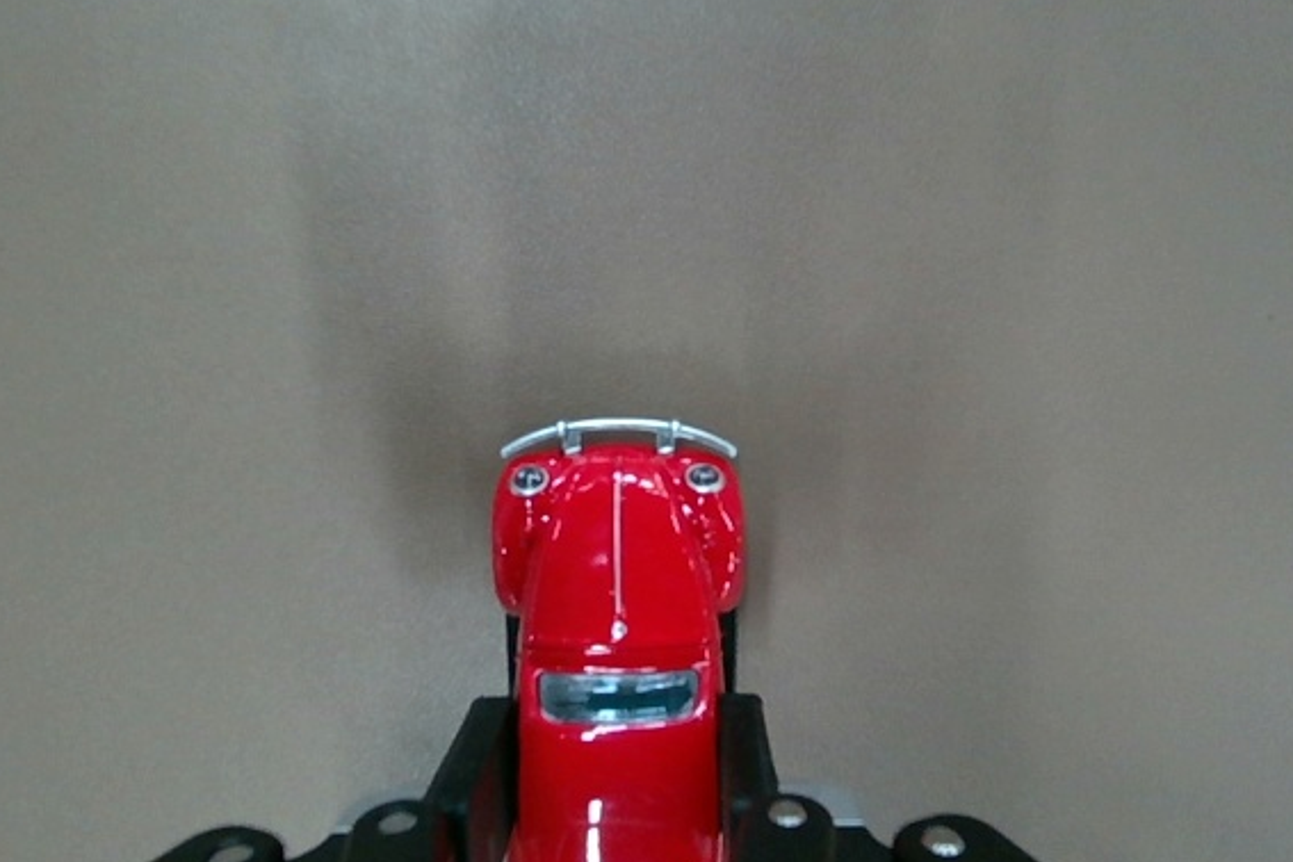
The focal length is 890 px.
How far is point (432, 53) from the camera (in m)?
0.156
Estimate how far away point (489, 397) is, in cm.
16.6
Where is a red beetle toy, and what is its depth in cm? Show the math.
Pixel: (616, 527)
Edge pixels: (514, 684), (728, 684)
Size in pixels = 728 - 514 = 214 px
Real size ≈ 3.5 cm
Depth = focal length × real size / size in pixels = 890 × 3.5 / 214 = 14.6 cm
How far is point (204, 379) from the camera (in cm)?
16.1
